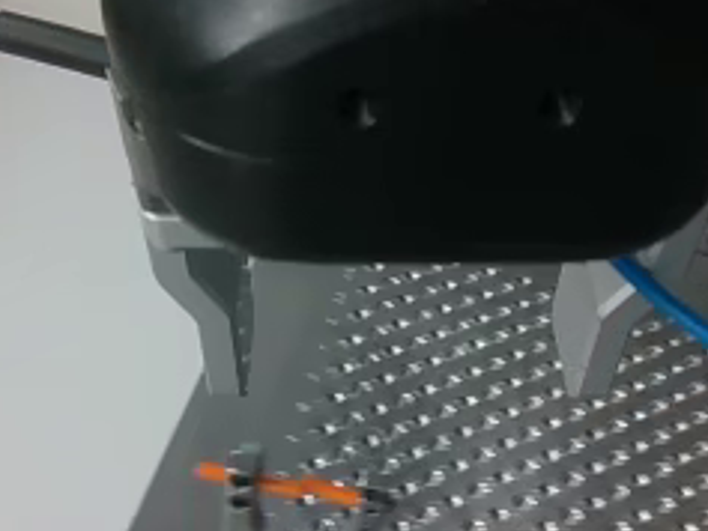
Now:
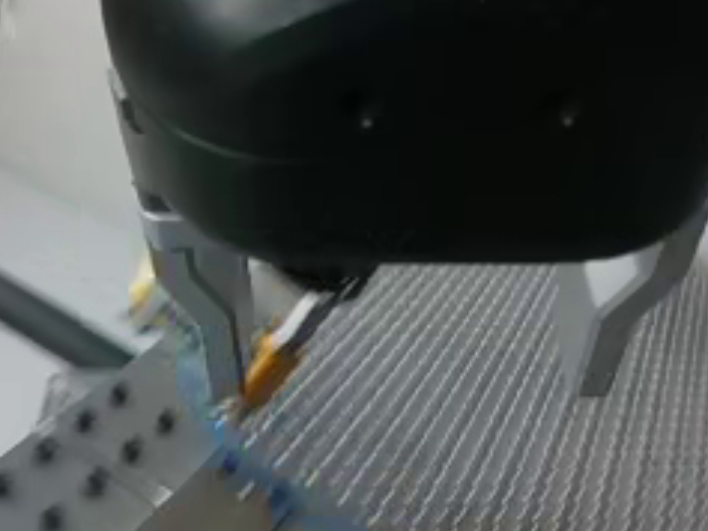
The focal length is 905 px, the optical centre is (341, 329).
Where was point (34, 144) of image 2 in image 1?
out of view
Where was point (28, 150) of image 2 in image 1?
out of view
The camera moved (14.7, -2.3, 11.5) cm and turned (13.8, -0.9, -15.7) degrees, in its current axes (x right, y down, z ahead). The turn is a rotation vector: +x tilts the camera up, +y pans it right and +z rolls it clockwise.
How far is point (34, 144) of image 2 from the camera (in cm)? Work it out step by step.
Match in image 1: out of view, so can't triangulate
Depth by eye ≈ 188.1 cm
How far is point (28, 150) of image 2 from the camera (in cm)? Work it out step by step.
Match in image 1: out of view, so can't triangulate
Depth by eye ≈ 189.4 cm
